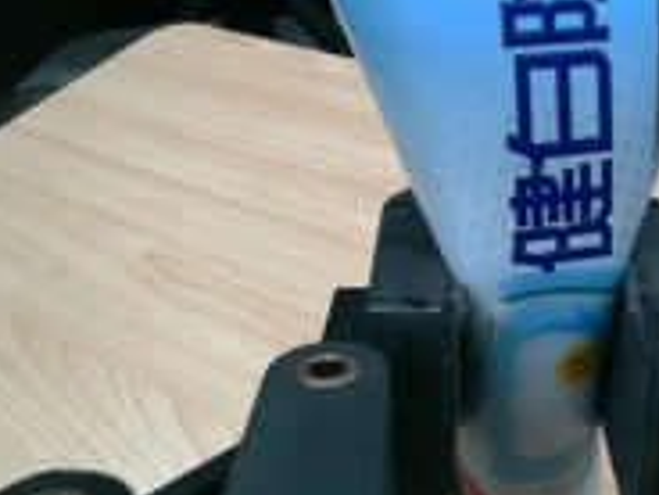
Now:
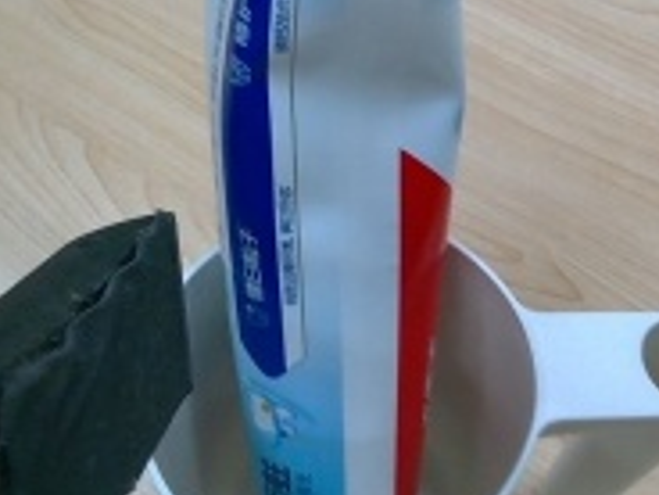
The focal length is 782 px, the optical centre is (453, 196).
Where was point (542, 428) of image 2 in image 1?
out of view
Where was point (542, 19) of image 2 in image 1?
hidden
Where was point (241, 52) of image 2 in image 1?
moved
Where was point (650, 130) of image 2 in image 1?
out of view
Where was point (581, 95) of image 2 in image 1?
out of view
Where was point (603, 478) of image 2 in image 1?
out of view
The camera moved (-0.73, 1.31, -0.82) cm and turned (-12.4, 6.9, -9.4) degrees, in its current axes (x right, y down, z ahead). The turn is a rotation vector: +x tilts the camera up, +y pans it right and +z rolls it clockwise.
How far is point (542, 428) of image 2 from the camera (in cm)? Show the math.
In image 1: out of view, so can't triangulate
Depth by eye ~ 14.4 cm
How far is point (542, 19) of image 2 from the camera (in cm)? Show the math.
In image 1: hidden, so can't triangulate
Depth by eye ~ 37.2 cm
